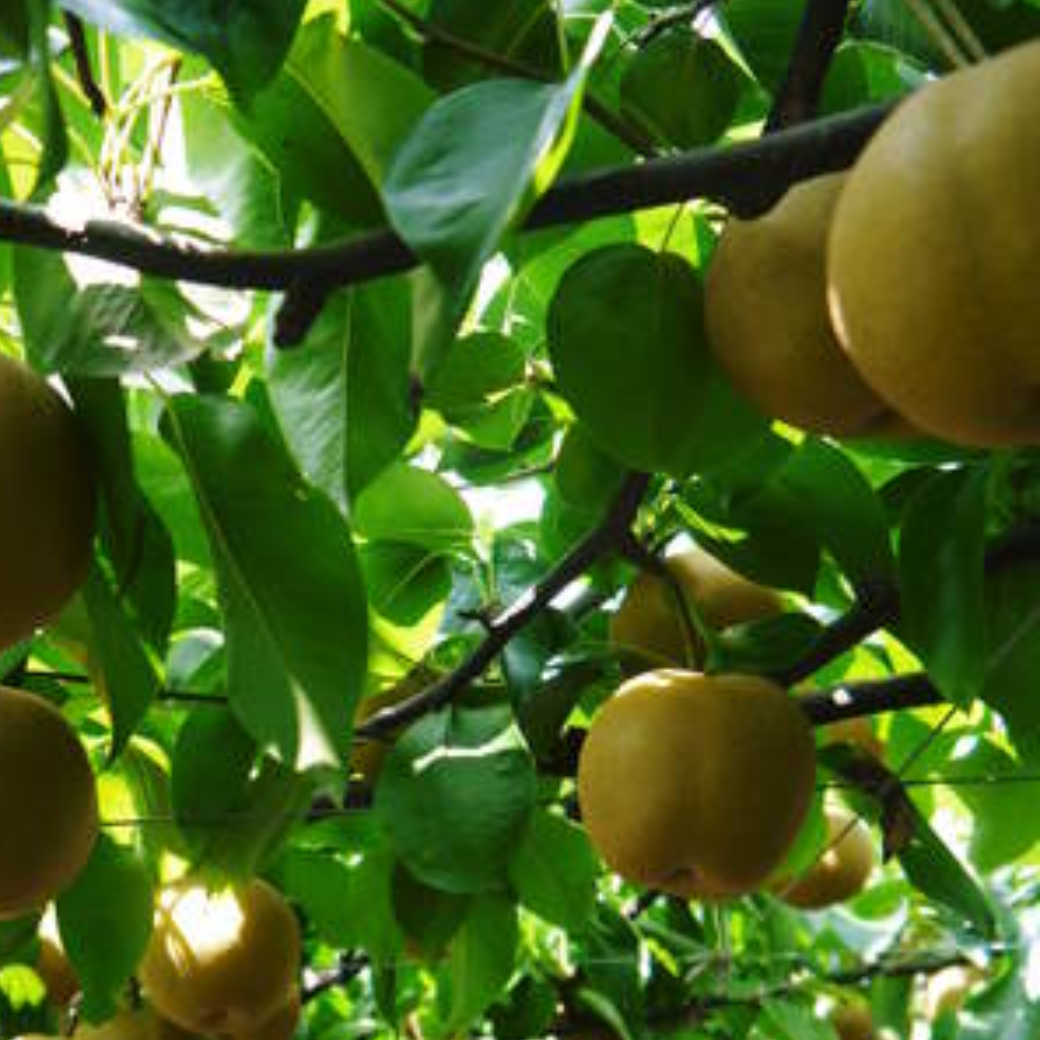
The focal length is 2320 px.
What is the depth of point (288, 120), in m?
0.76
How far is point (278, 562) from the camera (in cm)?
80.9
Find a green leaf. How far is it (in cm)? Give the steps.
Pixel: (278, 586)
Edges: (222, 400), (330, 765)
Size in the image = √((330 − 222)² + (765 − 400)²) = 381 px
Actual size ≈ 13.2 cm
Depth = focal length × actual size ÷ size in the image = 2320 × 13.2 ÷ 381 = 80.4 cm
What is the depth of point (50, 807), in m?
0.87
